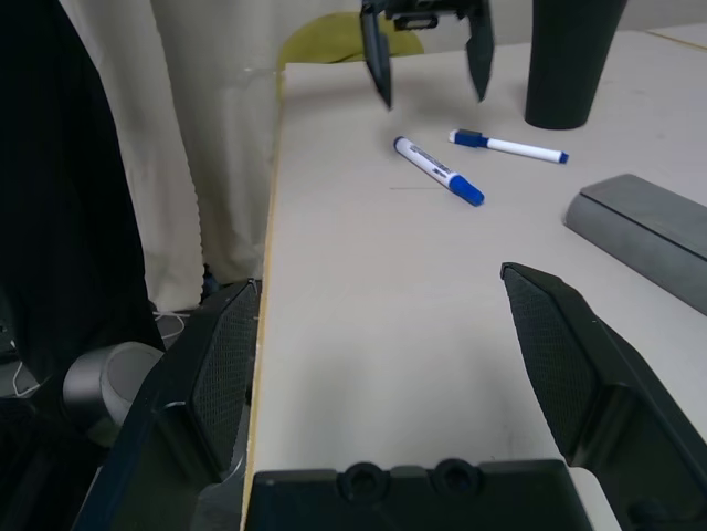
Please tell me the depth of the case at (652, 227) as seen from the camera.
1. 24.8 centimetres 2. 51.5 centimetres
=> 1.
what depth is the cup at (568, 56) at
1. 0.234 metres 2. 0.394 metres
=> 2.
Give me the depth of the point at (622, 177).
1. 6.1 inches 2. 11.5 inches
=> 2.
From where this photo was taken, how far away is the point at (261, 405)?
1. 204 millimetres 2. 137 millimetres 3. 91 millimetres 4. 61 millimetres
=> 1.
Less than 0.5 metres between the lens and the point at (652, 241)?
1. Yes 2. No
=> 1.
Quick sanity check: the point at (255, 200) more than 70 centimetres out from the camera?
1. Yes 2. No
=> 1.
